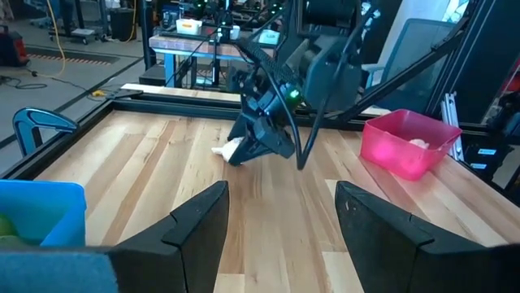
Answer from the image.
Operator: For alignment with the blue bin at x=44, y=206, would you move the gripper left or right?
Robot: Aligning the TCP with the blue bin at x=44, y=206 requires a shift to the left.
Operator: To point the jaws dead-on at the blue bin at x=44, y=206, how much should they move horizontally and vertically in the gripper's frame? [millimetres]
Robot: The sideways and vertical offset from the gripper's axis to the blue bin at x=44, y=206 is 218 mm left and 81 mm down.
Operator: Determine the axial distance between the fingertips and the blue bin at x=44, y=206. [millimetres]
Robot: The forward offset of the blue bin at x=44, y=206 from the gripper's fingertips along the tool axis is 118 mm.
